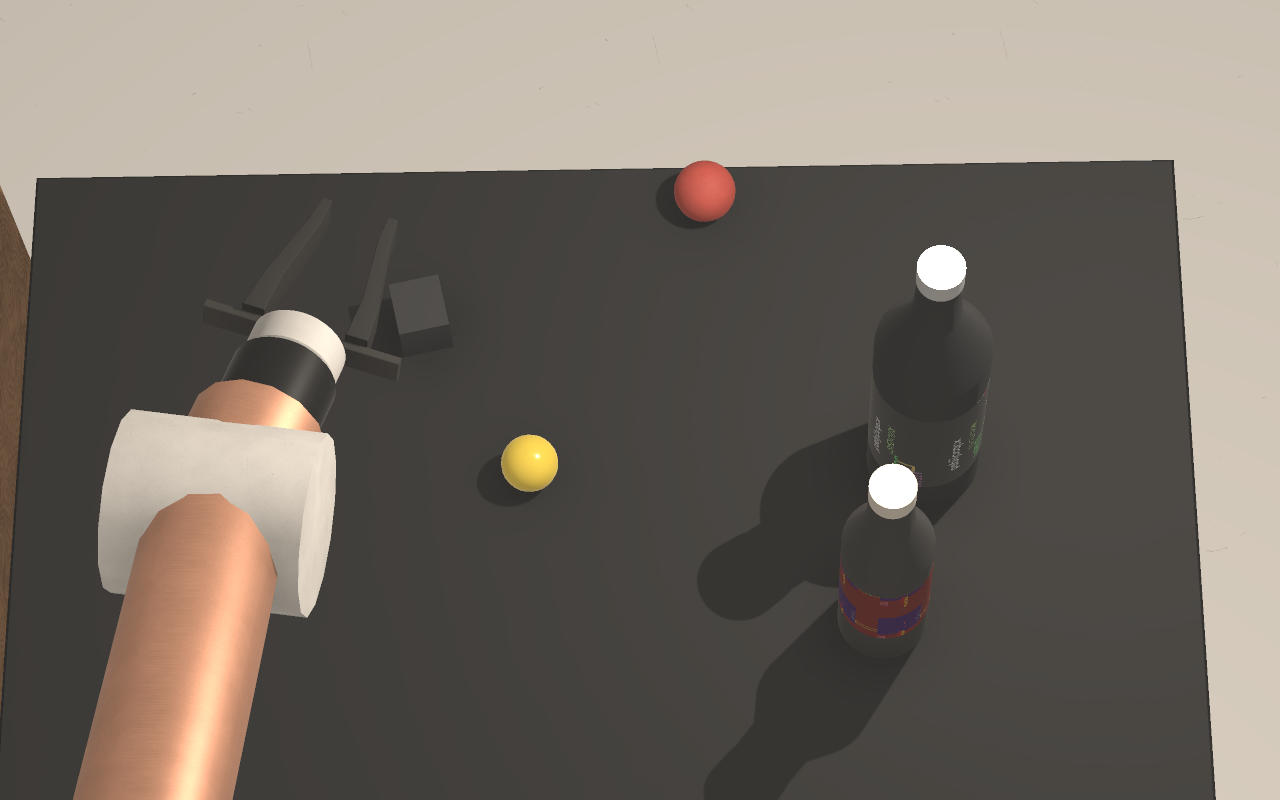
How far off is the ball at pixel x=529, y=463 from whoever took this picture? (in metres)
2.55 m

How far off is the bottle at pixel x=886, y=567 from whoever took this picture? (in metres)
2.39 m

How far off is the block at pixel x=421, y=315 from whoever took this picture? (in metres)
2.59 m

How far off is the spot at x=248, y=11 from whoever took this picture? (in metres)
3.78 m

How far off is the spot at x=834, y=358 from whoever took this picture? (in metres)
2.61 m

